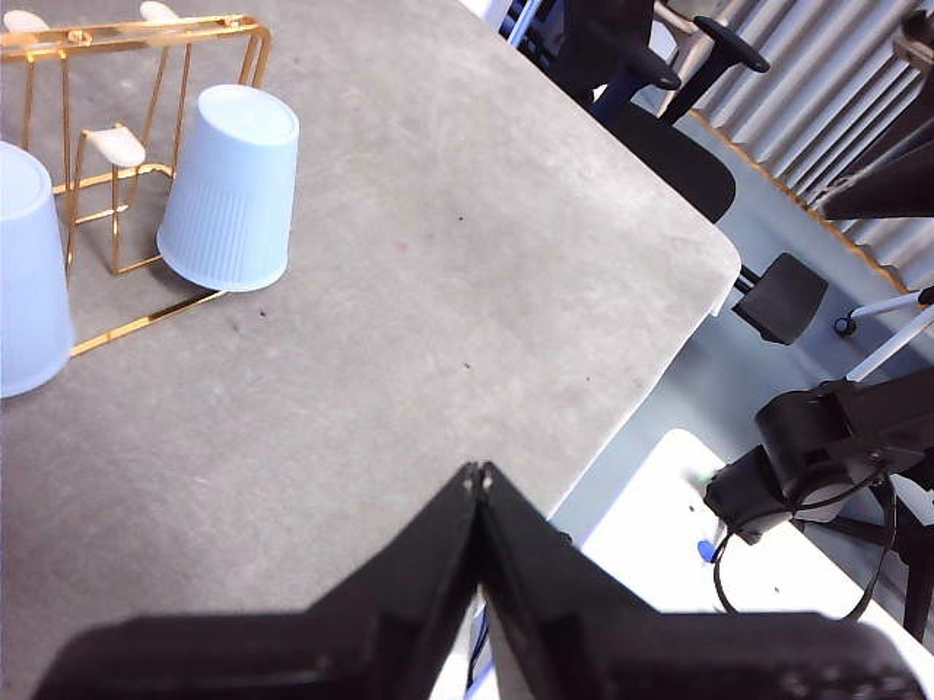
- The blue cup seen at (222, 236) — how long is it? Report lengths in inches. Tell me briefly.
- In real life, the blue cup seen at (222, 236) is about 5.2 in long.
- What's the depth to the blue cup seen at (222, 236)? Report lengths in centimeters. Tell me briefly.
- The blue cup seen at (222, 236) appears at a camera distance of 42.4 cm.
